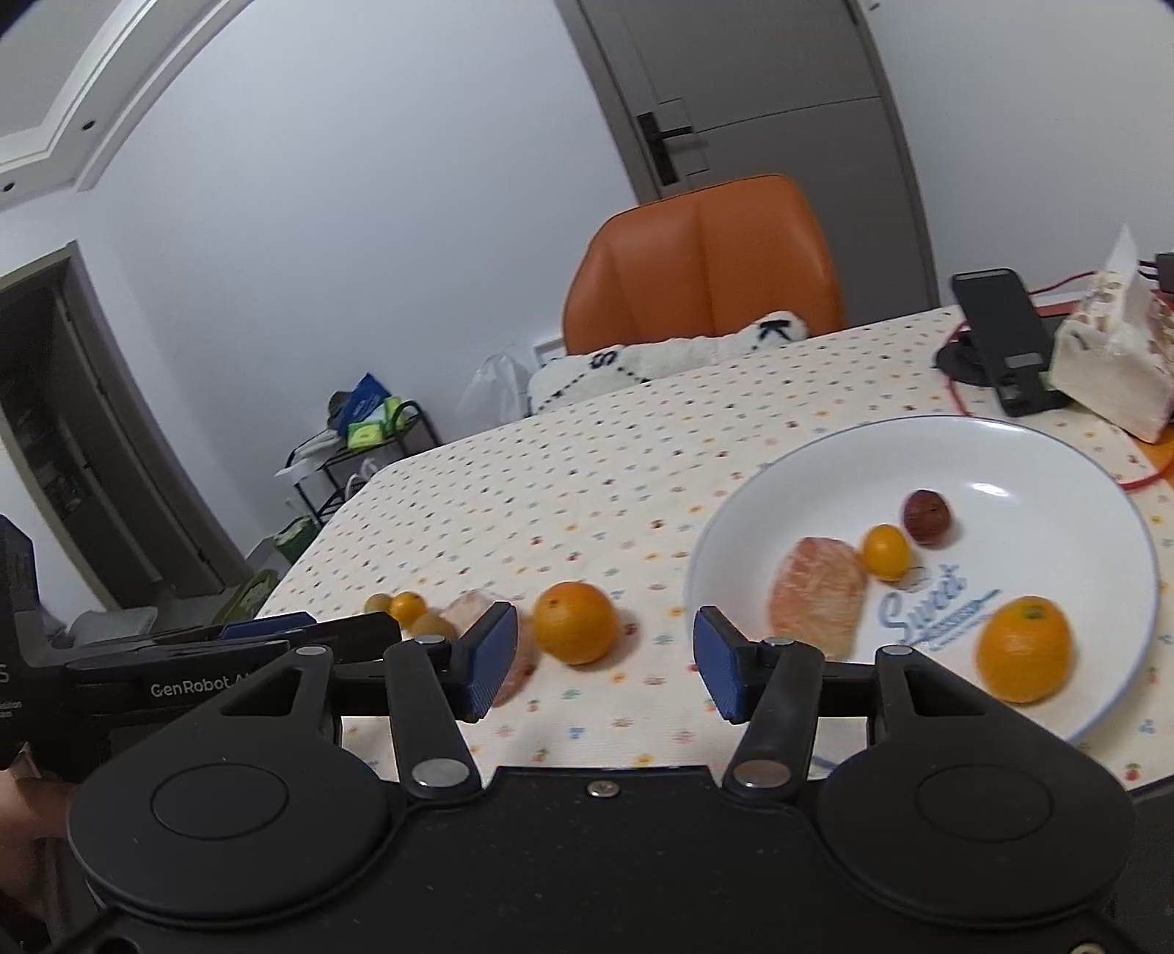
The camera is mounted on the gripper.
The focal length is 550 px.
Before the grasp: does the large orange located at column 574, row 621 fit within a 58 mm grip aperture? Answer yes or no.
yes

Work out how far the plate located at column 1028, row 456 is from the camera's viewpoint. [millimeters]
209 mm

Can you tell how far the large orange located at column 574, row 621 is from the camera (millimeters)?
249 mm

